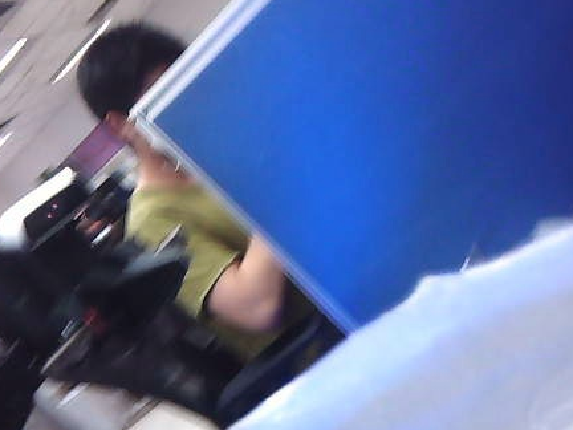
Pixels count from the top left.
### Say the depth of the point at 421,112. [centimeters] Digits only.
64.4

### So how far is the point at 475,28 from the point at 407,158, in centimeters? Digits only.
14.5

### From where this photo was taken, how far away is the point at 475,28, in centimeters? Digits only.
61.3

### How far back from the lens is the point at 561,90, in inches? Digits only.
24.8

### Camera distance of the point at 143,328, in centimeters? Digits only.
44.2

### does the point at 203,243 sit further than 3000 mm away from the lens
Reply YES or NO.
NO

